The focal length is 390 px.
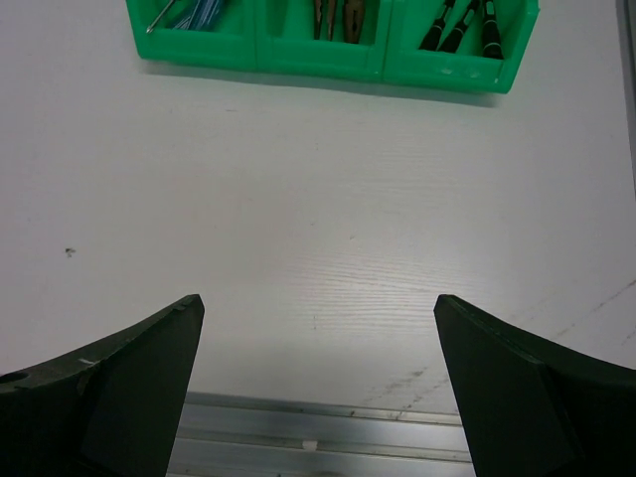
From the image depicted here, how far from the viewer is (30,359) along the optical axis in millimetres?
347

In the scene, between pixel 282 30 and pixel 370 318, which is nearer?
pixel 370 318

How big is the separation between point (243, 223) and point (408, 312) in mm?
171

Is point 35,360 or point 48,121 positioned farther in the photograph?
point 48,121

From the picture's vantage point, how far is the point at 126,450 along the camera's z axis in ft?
0.300

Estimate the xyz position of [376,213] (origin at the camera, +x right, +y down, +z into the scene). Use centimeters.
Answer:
(5.0, -2.6, 36.4)

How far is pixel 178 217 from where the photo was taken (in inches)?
14.56

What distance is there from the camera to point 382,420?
0.326 m

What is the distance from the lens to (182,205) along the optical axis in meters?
0.372

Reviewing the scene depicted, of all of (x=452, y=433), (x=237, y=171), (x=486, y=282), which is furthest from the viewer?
(x=237, y=171)

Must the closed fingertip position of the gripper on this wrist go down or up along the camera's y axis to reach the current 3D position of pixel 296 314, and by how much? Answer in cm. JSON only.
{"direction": "down", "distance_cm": 4.2}

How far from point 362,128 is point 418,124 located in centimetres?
5.6

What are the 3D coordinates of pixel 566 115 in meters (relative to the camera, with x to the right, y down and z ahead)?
(0.240, -0.123, 0.379)

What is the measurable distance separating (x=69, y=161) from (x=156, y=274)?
15.2 centimetres

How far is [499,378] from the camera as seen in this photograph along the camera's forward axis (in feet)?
0.318

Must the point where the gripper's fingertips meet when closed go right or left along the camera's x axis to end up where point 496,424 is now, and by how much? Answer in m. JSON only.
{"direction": "right", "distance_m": 0.046}

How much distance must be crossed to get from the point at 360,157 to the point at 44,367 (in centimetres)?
32.7

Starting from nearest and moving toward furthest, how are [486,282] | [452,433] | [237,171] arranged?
[452,433], [486,282], [237,171]

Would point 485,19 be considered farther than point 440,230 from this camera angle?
Yes

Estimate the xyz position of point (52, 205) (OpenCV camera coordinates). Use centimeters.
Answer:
(-26.4, -3.5, 37.7)

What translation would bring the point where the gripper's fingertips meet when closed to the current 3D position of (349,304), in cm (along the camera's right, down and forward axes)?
(2.5, 3.3, 19.8)

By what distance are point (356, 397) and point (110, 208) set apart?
28.8 centimetres

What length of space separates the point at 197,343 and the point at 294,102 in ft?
0.999

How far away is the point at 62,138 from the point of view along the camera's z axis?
15.45 inches

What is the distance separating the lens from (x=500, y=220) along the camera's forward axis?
359mm

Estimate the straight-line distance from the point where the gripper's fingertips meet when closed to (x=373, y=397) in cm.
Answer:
21.6

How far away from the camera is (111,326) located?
0.350 m
